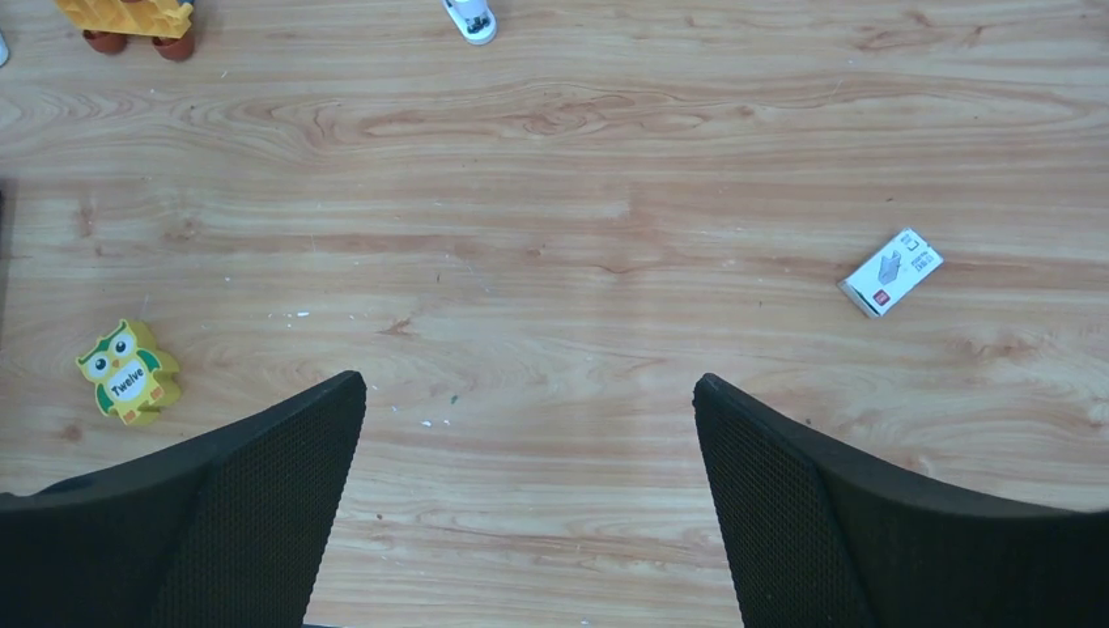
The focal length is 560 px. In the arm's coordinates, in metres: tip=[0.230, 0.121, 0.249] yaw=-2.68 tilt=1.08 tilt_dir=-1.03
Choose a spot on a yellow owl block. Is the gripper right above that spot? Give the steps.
Yellow owl block: at (124, 365)
Where the gripper would land: (590, 412)
Offset right in the image: about -0.335 m
Offset up in the image: about 0.031 m
Image right, in the arm's axes = (cos(yaw), sin(yaw)) = (cos(-2.68), sin(-2.68)) = (-0.895, -0.445)
Image up, in the arm's axes = (-sin(yaw), cos(yaw)) = (0.445, -0.895)
Move = offset right * image right + offset up * image up = -0.335 * (-0.895, -0.445) + 0.031 * (0.445, -0.895) = (0.314, 0.121) m
Goal = tip + move = (0.230, 0.121) + (0.314, 0.121) = (0.544, 0.242) m
Distance to move = sqrt(0.314^2 + 0.121^2) = 0.337 m
Lined up (within 0.02 m)? 0.337 >= 0.02, so no
